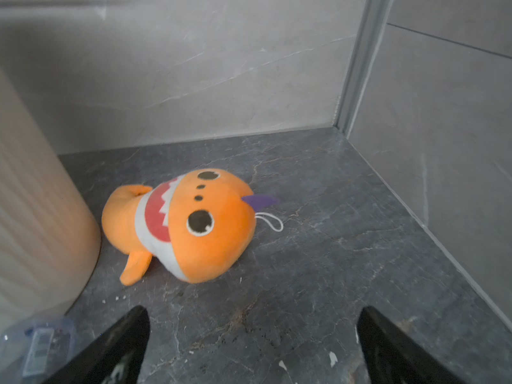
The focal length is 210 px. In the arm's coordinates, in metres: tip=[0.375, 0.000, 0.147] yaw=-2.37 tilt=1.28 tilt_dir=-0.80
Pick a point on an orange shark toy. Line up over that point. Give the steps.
Orange shark toy: at (188, 221)
Going straight down, the gripper lands at: (251, 376)
Gap right in the image ~ -0.058 m
Gap up in the image ~ 0.090 m
Image right, in the arm's axes = (cos(yaw), sin(yaw)) = (cos(-2.37), sin(-2.37)) = (-0.717, -0.697)
Image up, in the arm's axes = (-sin(yaw), cos(yaw)) = (0.697, -0.717)
Move = gap right * image right + gap up * image up = -0.058 * (-0.717, -0.697) + 0.090 * (0.697, -0.717) = (0.104, -0.024) m
New position = tip + move = (0.375, 0.000) + (0.104, -0.024) = (0.479, -0.024) m
Distance to move = sqrt(0.104**2 + (-0.024)**2) = 0.107 m
Lined up before the move (within 0.02 m)? 0.107 >= 0.02, so no
